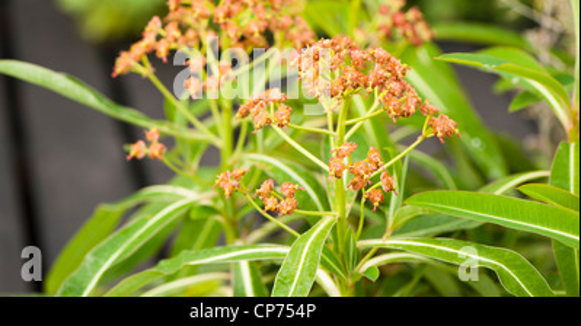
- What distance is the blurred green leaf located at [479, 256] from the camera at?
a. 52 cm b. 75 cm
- b. 75 cm
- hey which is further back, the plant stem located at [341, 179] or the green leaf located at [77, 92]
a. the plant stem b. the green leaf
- b. the green leaf
